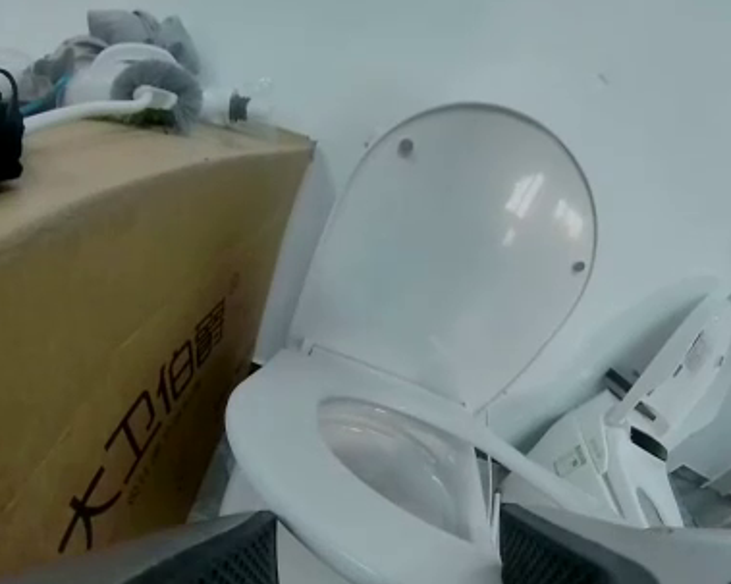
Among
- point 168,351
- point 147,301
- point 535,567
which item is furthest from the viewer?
point 168,351

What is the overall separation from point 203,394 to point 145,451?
6.36 inches

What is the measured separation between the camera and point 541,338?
394 mm

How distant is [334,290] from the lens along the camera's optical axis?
0.390m

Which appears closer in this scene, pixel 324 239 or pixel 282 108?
pixel 324 239

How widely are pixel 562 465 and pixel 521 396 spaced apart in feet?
0.796

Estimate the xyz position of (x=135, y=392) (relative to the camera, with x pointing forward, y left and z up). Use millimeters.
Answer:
(222, 213, -79)

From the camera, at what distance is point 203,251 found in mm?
289

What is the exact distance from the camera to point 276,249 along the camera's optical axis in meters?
0.597

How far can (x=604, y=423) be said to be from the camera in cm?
58.4

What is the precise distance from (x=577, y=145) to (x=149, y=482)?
87.0cm

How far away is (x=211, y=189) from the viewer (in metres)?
0.252

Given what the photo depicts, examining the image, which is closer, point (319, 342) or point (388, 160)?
point (388, 160)

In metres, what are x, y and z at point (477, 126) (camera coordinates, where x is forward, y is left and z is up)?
(0.312, -0.120, 0.194)

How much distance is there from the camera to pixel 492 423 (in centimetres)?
83.6

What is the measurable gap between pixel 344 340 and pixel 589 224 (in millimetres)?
378

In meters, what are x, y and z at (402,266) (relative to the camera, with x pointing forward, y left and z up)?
(0.376, -0.046, 0.033)

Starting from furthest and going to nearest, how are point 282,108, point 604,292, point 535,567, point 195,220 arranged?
point 604,292 → point 282,108 → point 195,220 → point 535,567

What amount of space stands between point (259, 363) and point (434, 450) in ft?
1.872

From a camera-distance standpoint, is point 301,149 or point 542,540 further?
point 301,149

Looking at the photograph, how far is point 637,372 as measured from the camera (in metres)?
0.681

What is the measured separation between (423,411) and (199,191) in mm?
392

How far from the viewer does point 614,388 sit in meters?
0.656
